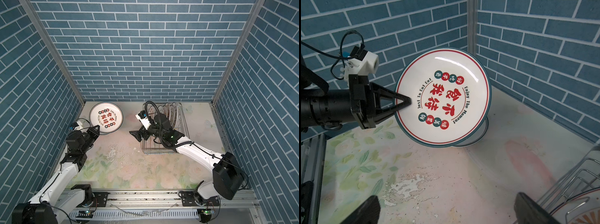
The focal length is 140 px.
- Is the sunburst plate at (596, 217) leftwards compared to the claw?
A: No
B: Yes
- A: No
- Please tell me the depth of the sunburst plate at (596, 217) as seen from the camera.
A: 401 millimetres
B: 221 millimetres
C: 1321 millimetres
D: 728 millimetres
- B: 221 millimetres
